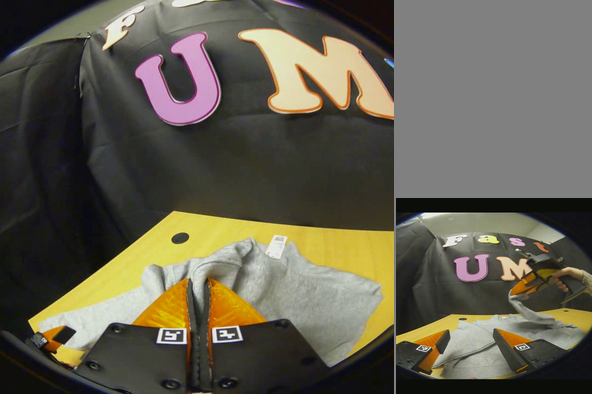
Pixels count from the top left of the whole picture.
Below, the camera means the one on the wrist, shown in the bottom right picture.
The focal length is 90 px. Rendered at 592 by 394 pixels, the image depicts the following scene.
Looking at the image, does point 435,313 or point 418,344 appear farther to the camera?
point 435,313

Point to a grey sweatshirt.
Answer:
(542,331)

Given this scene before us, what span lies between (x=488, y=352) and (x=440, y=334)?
0.118 meters

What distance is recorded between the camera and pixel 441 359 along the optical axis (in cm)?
10.1

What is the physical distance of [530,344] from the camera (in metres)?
0.079

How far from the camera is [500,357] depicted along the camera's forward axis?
0.461 ft

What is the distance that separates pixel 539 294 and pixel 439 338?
799 mm

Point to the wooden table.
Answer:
(438,326)

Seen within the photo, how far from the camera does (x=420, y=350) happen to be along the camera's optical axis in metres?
0.045

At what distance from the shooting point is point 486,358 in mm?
136

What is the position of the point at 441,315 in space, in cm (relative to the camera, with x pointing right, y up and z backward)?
(-47.9, -20.7, -68.0)

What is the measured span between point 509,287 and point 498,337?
63.8 cm

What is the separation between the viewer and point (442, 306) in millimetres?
687

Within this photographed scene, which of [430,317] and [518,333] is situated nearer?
[518,333]

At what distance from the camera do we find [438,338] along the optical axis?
89mm

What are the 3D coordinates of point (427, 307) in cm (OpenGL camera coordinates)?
(-62.3, -12.6, -63.4)

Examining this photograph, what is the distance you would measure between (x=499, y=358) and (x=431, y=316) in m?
0.791

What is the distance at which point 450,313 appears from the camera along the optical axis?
70.1cm
